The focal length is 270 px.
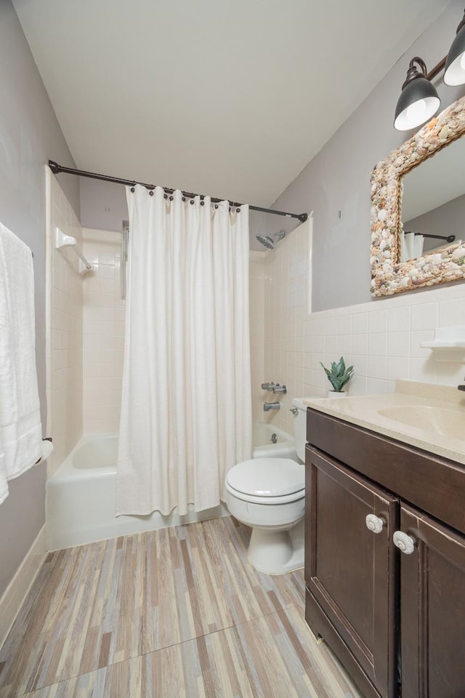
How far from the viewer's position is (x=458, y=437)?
717 millimetres

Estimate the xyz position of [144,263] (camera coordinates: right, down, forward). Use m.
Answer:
(-0.52, -0.50, 1.58)

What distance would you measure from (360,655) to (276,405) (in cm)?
150

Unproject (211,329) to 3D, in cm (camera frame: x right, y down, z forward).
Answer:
(-13, -12, 167)

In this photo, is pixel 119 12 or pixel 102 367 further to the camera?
pixel 102 367

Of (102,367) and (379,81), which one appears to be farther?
(102,367)

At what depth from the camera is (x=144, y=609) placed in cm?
111

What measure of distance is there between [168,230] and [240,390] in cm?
110

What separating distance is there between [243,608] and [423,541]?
36.3 inches

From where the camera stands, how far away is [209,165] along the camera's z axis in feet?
6.22

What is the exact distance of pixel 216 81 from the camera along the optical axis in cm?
130

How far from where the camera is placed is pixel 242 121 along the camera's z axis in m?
1.53

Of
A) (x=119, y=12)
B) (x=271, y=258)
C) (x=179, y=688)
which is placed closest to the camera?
(x=179, y=688)

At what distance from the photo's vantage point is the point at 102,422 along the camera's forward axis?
7.25 ft

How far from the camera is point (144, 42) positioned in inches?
44.9

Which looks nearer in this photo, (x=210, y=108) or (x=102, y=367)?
(x=210, y=108)

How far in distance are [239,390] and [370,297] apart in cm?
94

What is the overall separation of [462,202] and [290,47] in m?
0.98

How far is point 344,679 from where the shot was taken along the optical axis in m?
0.87

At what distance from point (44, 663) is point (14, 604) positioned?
0.93ft

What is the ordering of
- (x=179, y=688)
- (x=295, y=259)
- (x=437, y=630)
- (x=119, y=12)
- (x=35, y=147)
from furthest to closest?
(x=295, y=259), (x=35, y=147), (x=119, y=12), (x=179, y=688), (x=437, y=630)

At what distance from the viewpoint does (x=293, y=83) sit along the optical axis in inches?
51.5

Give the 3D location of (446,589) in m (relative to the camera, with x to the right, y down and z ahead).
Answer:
(0.43, 0.48, 0.54)
